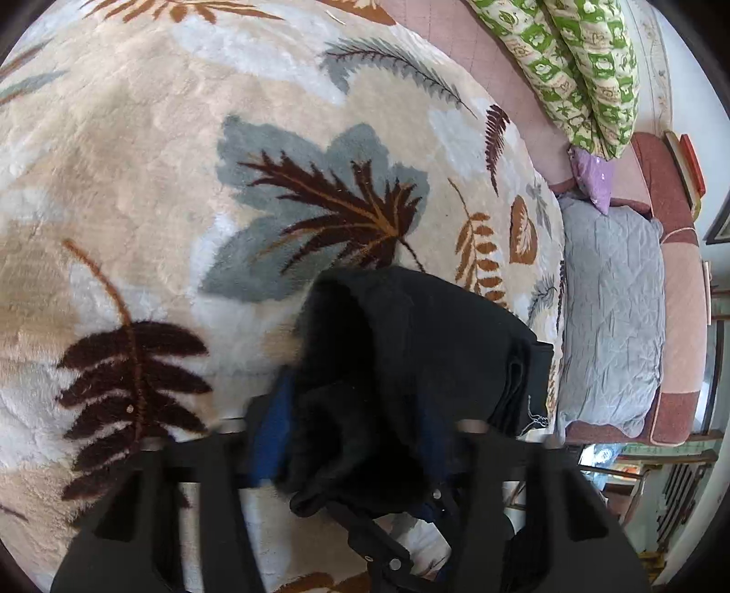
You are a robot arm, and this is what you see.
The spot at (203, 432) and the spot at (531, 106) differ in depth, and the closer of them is the spot at (203, 432).
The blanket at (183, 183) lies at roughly 0.093 m from the camera.
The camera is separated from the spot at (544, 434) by 0.429 m.
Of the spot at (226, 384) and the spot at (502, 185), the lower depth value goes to the spot at (226, 384).
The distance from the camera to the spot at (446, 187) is 0.218 m.
